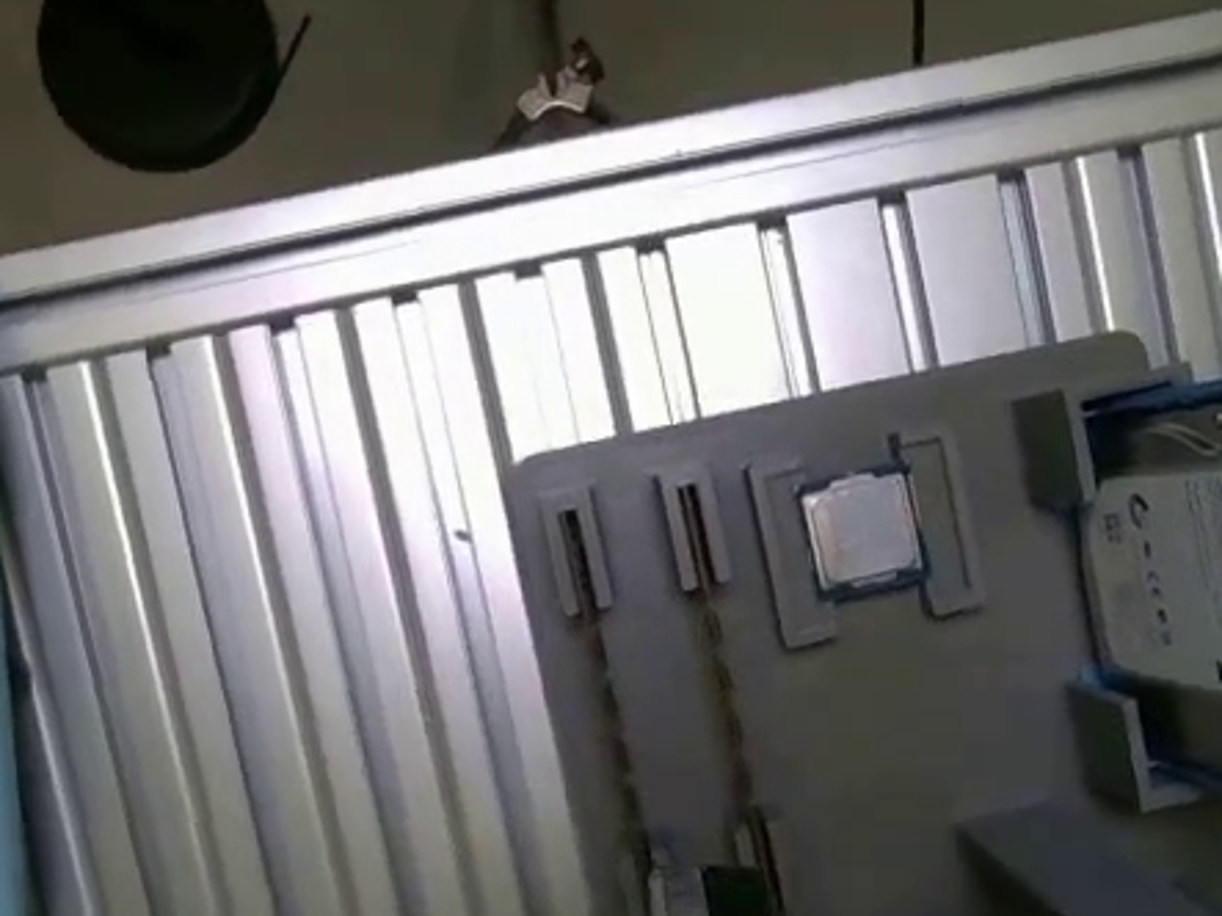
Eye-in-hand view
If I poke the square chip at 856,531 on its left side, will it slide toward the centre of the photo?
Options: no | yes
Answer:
no
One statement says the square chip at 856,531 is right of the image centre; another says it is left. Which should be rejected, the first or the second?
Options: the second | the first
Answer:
the second
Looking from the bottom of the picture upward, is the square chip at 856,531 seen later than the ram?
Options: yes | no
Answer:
yes
